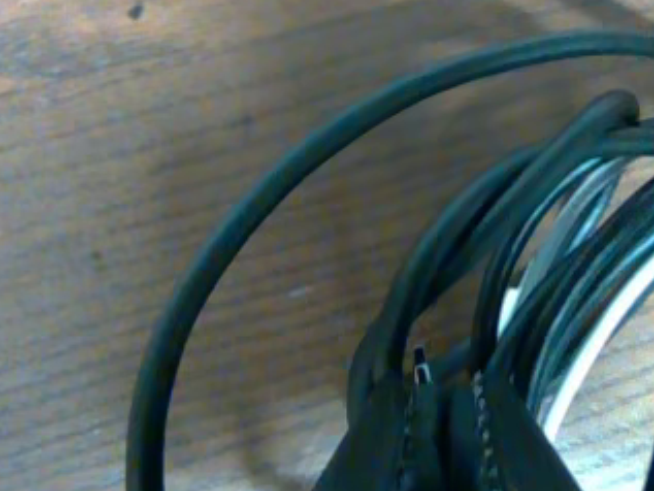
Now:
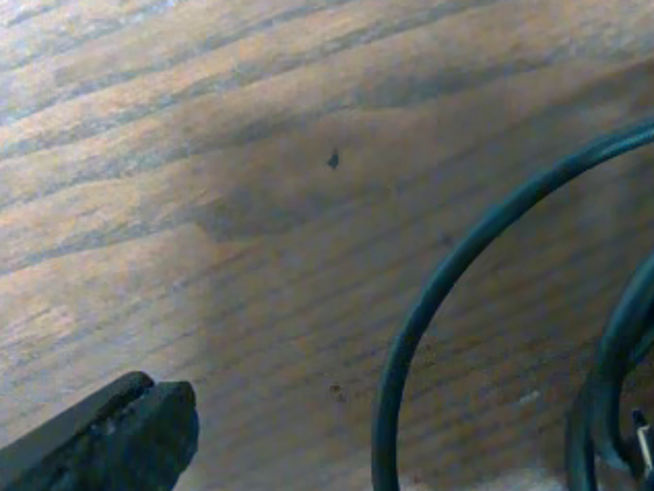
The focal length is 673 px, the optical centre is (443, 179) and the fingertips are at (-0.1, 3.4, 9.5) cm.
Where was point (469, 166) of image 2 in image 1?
[285, 49]
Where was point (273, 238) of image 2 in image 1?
[48, 82]
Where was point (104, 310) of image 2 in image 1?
out of view
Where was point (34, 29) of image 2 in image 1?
out of view
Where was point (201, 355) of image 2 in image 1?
out of view
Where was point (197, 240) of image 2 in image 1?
out of view
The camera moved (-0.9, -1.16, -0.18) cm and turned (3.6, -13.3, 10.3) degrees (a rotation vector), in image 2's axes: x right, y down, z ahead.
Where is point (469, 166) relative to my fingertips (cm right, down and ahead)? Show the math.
In image 1: (285, 49)
Lens distortion: small
Without the rotation = (285, 49) rotated by (-3.6, 13.3, -10.3) degrees = (428, 111)
Shift in y = 111 − 166 = -55 px
Pixels from centre = 111 − 179 = -68 px
Depth = (focal length × move down − pixels from centre × move ahead) / shift = (673 × (-1.16) − (-68) × (-0.18)) / (-55) = (-780.68 − 12.24) / (-55) = -792.92 / (-55) = 14.4 cm
Right of the camera = (x − centre x) × depth / focal length = (469 − 443) × 14.4 / 673 = 0.6 cm
Down from the camera = (y − centre y) × depth / focal length = (166 − 179) × 14.4 / 673 = -0.3 cm
Offset = (right, down, depth) − fingertips = (0.6, -0.3, 14.4) − (-0.1, 3.4, 9.5) = (0.7, -3.7, 4.9) cm
Is that point where the fingertips would close? no
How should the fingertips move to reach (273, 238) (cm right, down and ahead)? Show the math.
In image 1: (48, 82)
Lens distortion: small
Without the rotation = (48, 82) rotated by (-3.6, 13.3, -10.3) degrees = (230, 184)
Shift in y = 184 − 238 = -54 px
Pixels from centre = 184 − 179 = 5 px
Depth = (focal length × move down − pixels from centre × move ahead) / shift = (673 × (-1.16) − 5 × (-0.18)) / (-54) = (-780.68 − (-0.9)) / (-54) = -779.78 / (-54) = 14.4 cm
Right of the camera = (x − centre x) × depth / focal length = (273 − 443) × 14.4 / 673 = -3.6 cm
Down from the camera = (y − centre y) × depth / focal length = (238 − 179) × 14.4 / 673 = 1.3 cm
Offset = (right, down, depth) − fingertips = (-3.6, 1.3, 14.4) − (-0.1, 3.4, 9.5) = (-3.5, -2.1, 4.9) cm
Is that point where the fingertips would close? no
